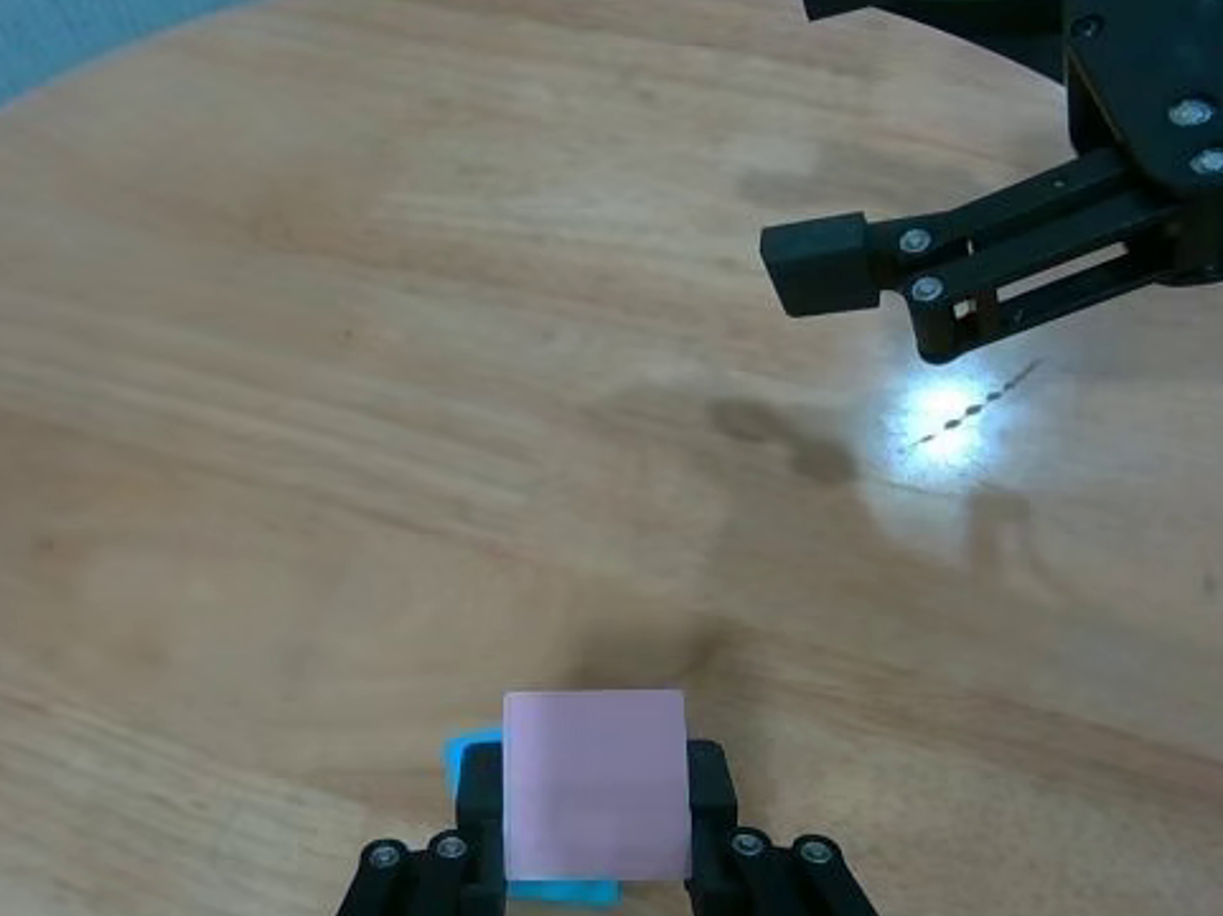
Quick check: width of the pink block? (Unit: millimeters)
Maybe 30 mm.

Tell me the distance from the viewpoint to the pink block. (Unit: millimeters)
163 mm from the camera.

